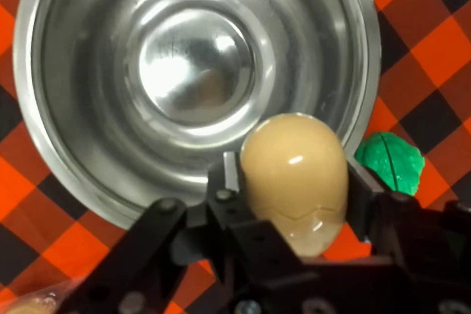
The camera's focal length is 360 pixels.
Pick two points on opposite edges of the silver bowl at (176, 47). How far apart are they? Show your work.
True size ≈ 19.8 cm
Opposite edges: (17, 92), (376, 92)
Apparent size = 376 − 17 = 359 px
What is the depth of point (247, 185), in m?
0.15
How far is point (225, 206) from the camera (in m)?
0.12
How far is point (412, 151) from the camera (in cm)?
26.2
